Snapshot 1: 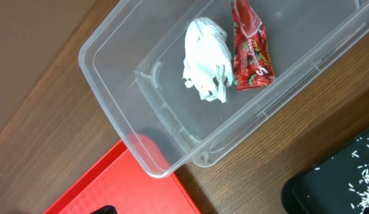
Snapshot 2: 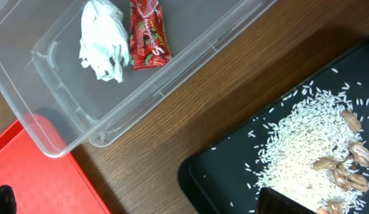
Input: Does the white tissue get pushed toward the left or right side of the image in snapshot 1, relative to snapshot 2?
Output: Right.
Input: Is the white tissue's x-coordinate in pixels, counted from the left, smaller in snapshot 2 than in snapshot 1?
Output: Yes.
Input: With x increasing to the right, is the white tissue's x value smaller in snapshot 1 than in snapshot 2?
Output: No.
